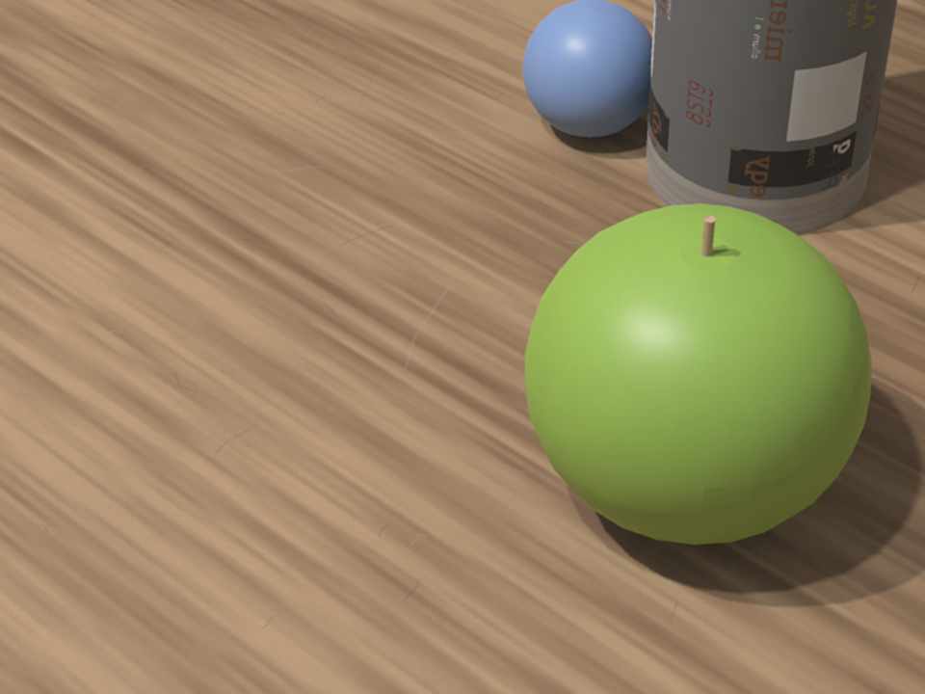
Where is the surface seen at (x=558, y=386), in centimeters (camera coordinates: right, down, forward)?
(2.2, 0.9, 40.3)

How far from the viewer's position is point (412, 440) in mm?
465

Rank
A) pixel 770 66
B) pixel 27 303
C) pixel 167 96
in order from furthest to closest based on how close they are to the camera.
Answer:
1. pixel 167 96
2. pixel 27 303
3. pixel 770 66

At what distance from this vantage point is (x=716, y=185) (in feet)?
1.680

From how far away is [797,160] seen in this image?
1.643 feet

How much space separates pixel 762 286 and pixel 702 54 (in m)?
0.114

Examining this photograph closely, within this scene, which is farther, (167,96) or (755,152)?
(167,96)

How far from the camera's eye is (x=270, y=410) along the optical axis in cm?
47.5

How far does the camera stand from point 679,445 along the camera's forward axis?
1.275ft

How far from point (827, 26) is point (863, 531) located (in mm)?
136

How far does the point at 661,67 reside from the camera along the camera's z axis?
0.507 metres

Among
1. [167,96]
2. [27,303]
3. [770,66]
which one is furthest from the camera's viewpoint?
[167,96]

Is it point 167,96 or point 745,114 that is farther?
point 167,96

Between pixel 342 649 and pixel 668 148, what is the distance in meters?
0.189

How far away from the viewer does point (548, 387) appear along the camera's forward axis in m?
0.408

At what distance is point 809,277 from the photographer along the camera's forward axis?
0.402 metres

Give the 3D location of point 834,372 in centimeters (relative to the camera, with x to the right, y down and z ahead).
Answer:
(8.4, 0.6, 39.5)

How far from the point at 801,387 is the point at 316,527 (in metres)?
0.131

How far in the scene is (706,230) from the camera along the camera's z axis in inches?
15.50

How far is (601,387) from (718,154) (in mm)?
135

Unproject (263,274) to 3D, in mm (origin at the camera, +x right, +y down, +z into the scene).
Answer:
(-59, -21, 516)

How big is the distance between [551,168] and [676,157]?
47mm
